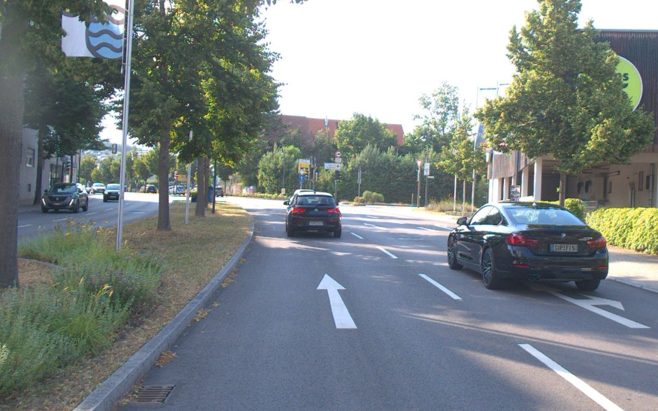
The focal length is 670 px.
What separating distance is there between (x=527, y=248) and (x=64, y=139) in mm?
45470

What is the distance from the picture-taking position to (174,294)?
8938 mm

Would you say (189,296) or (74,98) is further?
(74,98)

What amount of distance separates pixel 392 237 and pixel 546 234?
13013 mm

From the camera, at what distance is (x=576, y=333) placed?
290 inches

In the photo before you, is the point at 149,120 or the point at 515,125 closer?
the point at 149,120

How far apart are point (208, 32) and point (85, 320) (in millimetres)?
13015

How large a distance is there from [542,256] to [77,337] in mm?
6518

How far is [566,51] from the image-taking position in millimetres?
22841

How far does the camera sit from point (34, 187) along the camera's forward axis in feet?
171

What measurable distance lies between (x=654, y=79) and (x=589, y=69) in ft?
31.4

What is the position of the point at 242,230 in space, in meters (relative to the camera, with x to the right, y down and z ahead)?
(-2.87, 0.79, 22.42)

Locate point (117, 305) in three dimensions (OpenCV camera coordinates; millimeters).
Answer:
(-2266, 1021, 7293)

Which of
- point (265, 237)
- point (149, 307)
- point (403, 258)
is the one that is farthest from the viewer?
point (265, 237)

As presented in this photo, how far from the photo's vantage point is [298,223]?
21110 mm

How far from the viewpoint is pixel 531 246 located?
32.0ft

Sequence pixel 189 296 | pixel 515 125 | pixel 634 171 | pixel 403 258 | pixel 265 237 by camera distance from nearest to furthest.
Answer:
pixel 189 296 → pixel 403 258 → pixel 265 237 → pixel 515 125 → pixel 634 171

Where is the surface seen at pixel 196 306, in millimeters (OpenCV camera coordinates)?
(-1592, 1157, 8110)

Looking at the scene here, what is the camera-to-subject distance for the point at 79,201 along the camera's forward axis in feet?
120

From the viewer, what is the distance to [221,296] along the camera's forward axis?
9.79 meters

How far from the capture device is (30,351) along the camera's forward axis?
200 inches

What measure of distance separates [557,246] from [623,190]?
34.3 meters

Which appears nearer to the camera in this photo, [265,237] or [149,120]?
[149,120]
